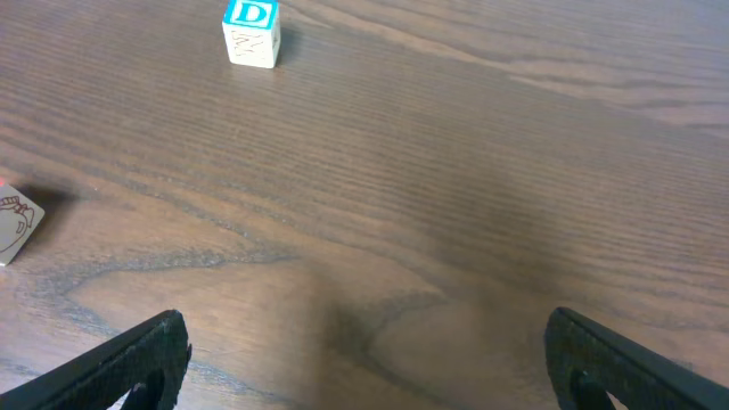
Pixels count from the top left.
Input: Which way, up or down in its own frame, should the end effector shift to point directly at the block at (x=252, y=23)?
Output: Up
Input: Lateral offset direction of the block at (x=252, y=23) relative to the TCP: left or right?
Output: left
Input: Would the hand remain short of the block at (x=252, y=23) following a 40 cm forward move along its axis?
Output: No
